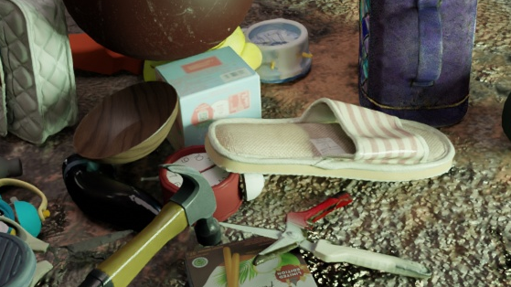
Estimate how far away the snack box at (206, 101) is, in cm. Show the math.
Edge pixels: (169, 136), (261, 109)
Real span parallel to the image plane ≈ 10.7 cm
Span in the image = √((261 - 169)² + (136 - 109)²) = 96 px
Focal length ≈ 840 px
Distance = focal length · real span / span in the image = 840 · 10.7 / 96 = 93.6 cm
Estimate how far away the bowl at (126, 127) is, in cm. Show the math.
Edge pixels: (75, 151), (178, 99)
Real span parallel to the image plane ≈ 11.8 cm
Span in the image = √((178 - 75)² + (151 - 99)²) = 115 px
Distance = focal length · real span / span in the image = 840 · 11.8 / 115 = 86.2 cm
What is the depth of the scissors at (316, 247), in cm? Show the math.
Edge pixels: (221, 223), (430, 276)
Real span parallel to the image plane ≈ 19.6 cm
Span in the image = √((430 - 221)² + (276 - 223)²) = 216 px
Distance = focal length · real span / span in the image = 840 · 19.6 / 216 = 76.2 cm
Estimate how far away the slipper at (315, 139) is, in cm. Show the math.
Edge pixels: (206, 131), (454, 145)
Real span parallel to the image plane ≈ 25.4 cm
Span in the image = √((454 - 206)² + (145 - 131)²) = 248 px
Distance = focal length · real span / span in the image = 840 · 25.4 / 248 = 86.0 cm
